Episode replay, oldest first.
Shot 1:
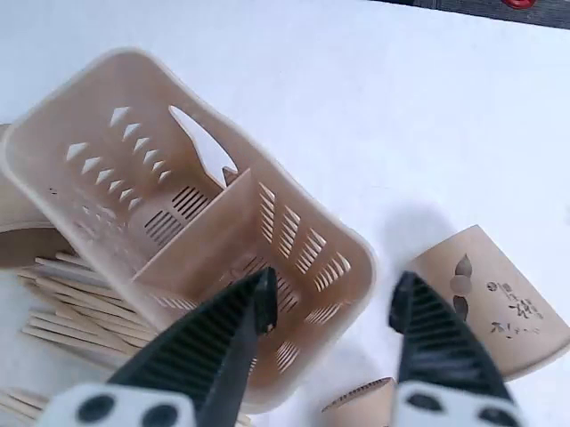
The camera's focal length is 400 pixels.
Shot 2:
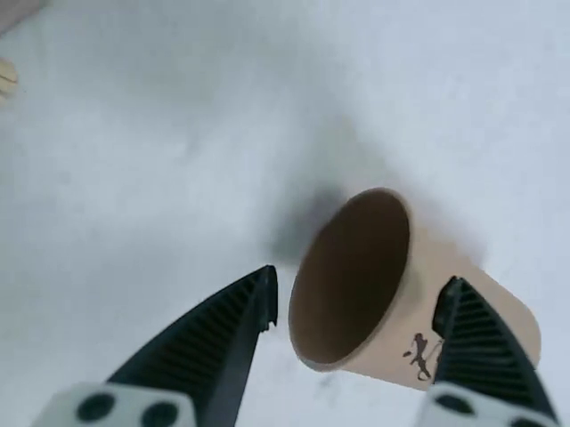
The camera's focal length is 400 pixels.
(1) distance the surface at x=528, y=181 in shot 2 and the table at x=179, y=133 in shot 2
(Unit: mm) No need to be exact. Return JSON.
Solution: {"answer_mm": 165}
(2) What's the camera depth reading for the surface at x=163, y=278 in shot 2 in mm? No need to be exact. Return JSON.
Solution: {"answer_mm": 198}
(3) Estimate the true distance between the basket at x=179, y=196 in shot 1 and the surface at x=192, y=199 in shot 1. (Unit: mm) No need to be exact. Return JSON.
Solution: {"answer_mm": 10}
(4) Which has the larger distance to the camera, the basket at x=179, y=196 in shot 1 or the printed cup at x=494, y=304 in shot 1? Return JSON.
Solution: {"answer": "basket"}
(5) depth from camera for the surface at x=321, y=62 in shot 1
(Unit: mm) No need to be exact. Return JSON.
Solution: {"answer_mm": 341}
